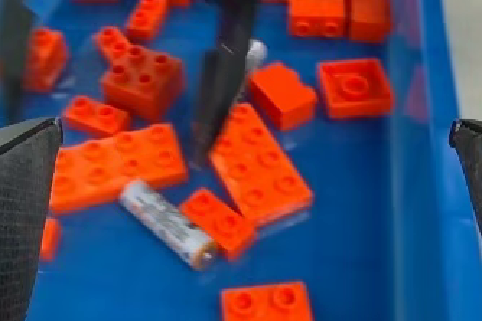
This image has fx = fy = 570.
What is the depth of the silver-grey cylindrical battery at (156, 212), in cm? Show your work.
Actual size ~ 4.8 cm
Edge pixels: (127, 186), (212, 262)
Apparent size = sqrt((212 - 127)**2 + (262 - 186)**2) = 114 px
Distance from the camera = focal length * actual size / apparent size = 570 * 4.8 / 114 = 24.0 cm
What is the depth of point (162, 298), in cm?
21.5
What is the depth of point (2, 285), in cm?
7.3
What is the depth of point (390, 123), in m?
0.258
